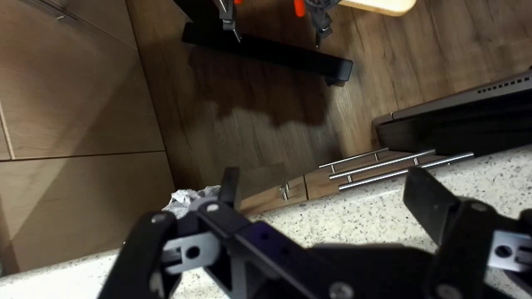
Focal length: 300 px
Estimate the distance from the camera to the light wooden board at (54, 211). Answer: 607 millimetres
